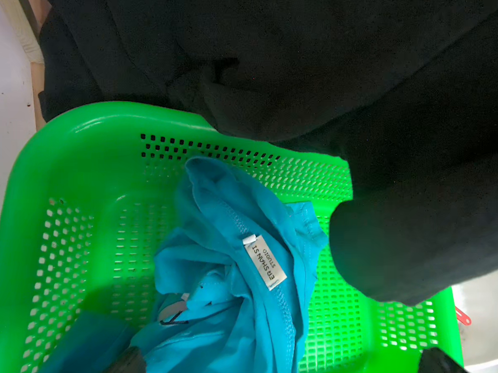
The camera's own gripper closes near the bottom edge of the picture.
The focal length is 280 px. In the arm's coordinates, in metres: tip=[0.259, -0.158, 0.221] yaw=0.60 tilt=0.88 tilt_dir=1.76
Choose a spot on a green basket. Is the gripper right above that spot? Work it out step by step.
Green basket: pixel (73, 154)
Spot straight below the gripper: (203, 330)
Gap right in the image ≈ -0.099 m
Gap up in the image ≈ 0.110 m
Image right, in the arm's axes = (cos(yaw), sin(yaw)) = (cos(0.60), sin(0.60)) = (0.825, 0.565)
Image up, in the arm's axes = (-sin(yaw), cos(yaw)) = (-0.565, 0.825)
Move = gap right × image right + gap up × image up = -0.099 × (0.825, 0.565) + 0.110 × (-0.565, 0.825) = (-0.144, 0.035) m
Target = tip + move = (0.259, -0.158) + (-0.144, 0.035) = (0.115, -0.123) m
Distance to move = √((-0.144)² + 0.035²) = 0.148 m
Lined up (within 0.02 m)? 0.148 ≥ 0.02, so no
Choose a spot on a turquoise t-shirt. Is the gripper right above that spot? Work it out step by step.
Turquoise t-shirt: pixel (237, 305)
Spot straight below the gripper: (203, 330)
Gap right in the image ≈ 0.022 m
Gap up in the image ≈ 0.016 m
Image right, in the arm's axes = (cos(yaw), sin(yaw)) = (cos(0.60), sin(0.60)) = (0.825, 0.565)
Image up, in the arm's axes = (-sin(yaw), cos(yaw)) = (-0.565, 0.825)
Move = gap right × image right + gap up × image up = 0.022 × (0.825, 0.565) + 0.016 × (-0.565, 0.825) = (0.009, 0.026) m
Target = tip + move = (0.259, -0.158) + (0.009, 0.026) = (0.268, -0.132) m
Distance to move = √(0.009² + 0.026²) = 0.028 m
Lined up (within 0.02 m)? 0.028 ≥ 0.02, so no
